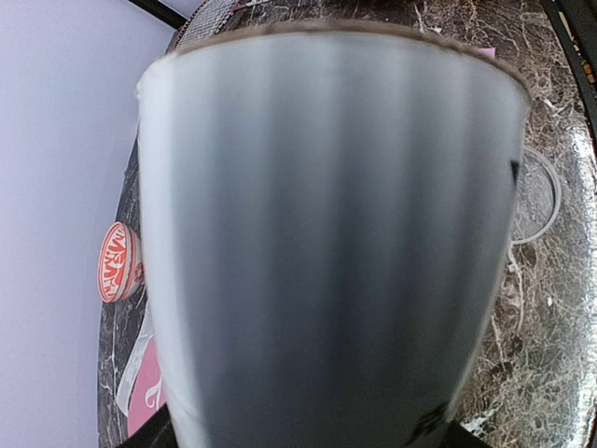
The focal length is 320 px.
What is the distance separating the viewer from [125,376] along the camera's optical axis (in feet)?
1.212

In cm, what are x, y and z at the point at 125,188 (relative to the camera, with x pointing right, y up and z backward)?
(-33.0, 7.4, -58.0)

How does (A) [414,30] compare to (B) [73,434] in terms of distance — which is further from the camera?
(B) [73,434]

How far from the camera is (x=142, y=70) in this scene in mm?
656

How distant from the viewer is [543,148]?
0.160 m

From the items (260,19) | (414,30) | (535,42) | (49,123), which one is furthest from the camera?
(49,123)

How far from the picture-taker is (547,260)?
0.486 feet

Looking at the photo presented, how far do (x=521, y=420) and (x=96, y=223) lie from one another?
2.299 feet

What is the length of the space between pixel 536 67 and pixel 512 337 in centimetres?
18.9

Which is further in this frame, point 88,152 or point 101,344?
point 88,152

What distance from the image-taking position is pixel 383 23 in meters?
0.267

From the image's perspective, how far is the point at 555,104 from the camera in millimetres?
156

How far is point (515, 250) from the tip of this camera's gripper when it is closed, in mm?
157

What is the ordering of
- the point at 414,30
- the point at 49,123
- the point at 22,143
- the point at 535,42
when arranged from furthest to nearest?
the point at 49,123 > the point at 22,143 > the point at 414,30 > the point at 535,42

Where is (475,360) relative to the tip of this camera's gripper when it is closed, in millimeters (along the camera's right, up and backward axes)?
(111, -29, -70)

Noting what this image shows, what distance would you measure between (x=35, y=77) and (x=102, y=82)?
0.156 metres

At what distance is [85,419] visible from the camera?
49.0 cm

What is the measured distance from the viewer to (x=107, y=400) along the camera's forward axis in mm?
463

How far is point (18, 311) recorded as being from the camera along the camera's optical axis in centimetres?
42.6

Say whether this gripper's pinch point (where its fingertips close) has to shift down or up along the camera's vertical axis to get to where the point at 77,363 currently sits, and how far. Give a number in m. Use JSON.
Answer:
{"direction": "down", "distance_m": 0.224}

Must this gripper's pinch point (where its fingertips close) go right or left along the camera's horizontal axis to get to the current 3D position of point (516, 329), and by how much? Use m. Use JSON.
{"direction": "right", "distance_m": 0.132}

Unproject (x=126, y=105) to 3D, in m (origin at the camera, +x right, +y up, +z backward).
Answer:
(-0.372, 0.270, -0.626)

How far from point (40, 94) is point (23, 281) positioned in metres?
0.367

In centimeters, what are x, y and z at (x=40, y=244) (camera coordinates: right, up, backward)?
(-47.2, -3.5, -47.6)

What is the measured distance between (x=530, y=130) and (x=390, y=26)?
0.172 meters

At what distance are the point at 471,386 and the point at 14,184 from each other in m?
0.708

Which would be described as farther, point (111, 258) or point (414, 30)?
point (111, 258)
